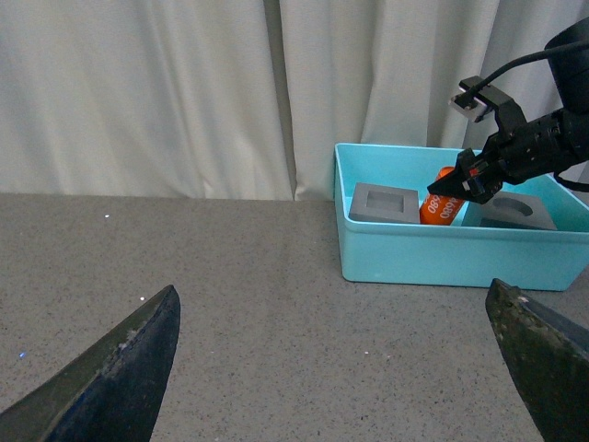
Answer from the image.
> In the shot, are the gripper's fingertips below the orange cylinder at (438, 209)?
yes
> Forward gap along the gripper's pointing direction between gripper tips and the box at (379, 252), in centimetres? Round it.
30 centimetres
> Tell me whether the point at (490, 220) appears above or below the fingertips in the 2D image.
above
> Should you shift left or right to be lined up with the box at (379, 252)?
right
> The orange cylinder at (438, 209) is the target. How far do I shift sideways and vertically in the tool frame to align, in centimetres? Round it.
right: 18 centimetres / down: 16 centimetres
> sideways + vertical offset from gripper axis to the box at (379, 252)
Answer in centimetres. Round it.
right: 10 centimetres / down: 19 centimetres
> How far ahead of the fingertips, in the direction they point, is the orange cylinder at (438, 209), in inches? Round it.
14 inches
